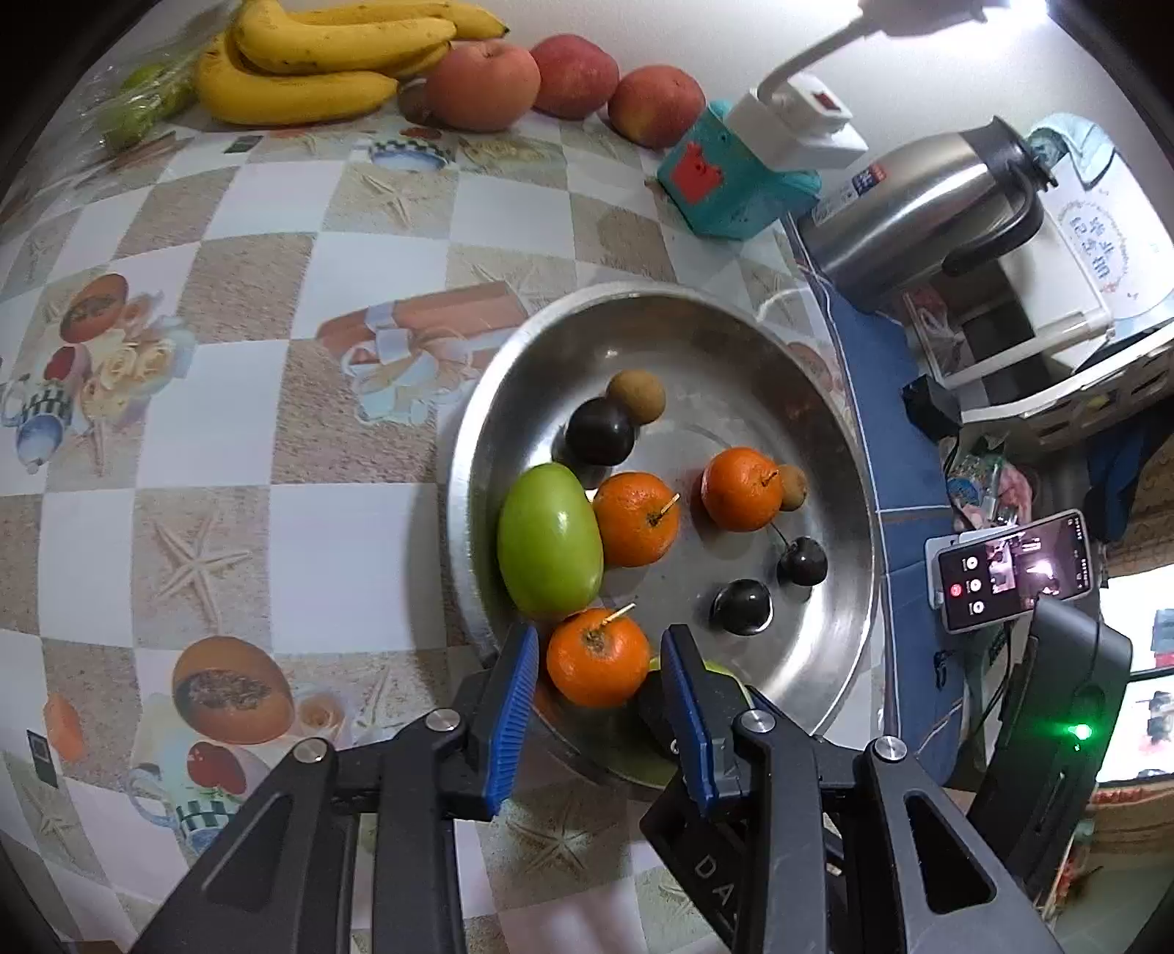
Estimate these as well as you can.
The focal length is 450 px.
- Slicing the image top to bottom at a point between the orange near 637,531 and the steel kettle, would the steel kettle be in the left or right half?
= right
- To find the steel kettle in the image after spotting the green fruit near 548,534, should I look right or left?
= right
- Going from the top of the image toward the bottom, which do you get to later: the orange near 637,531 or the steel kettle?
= the orange
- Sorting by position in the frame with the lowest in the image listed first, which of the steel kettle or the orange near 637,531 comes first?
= the orange
